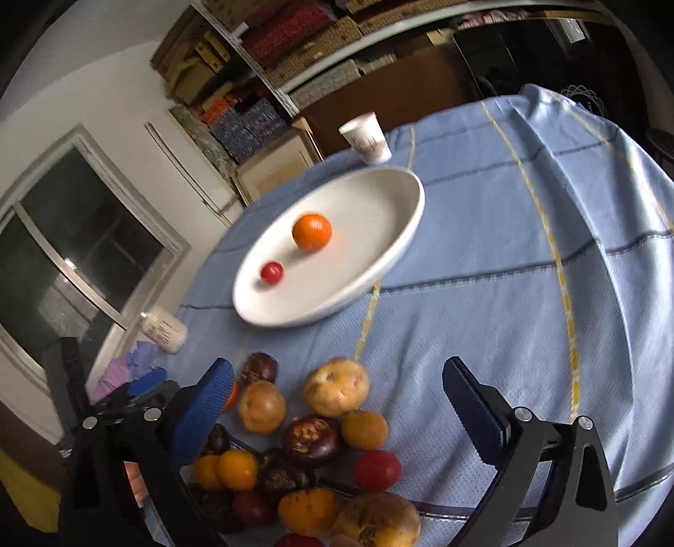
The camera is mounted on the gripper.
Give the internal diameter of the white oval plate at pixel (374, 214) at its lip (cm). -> 25cm
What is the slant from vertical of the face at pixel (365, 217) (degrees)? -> 87°
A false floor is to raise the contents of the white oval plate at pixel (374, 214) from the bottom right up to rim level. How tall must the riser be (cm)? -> 3cm
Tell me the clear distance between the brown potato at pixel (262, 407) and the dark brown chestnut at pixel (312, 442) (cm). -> 3cm
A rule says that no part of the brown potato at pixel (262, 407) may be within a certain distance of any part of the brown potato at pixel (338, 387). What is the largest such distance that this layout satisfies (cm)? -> 3cm
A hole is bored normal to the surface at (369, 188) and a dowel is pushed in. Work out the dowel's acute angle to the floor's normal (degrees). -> 34°
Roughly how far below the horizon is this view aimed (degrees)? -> 35°
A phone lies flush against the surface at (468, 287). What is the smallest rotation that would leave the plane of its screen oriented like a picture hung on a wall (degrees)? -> 90°
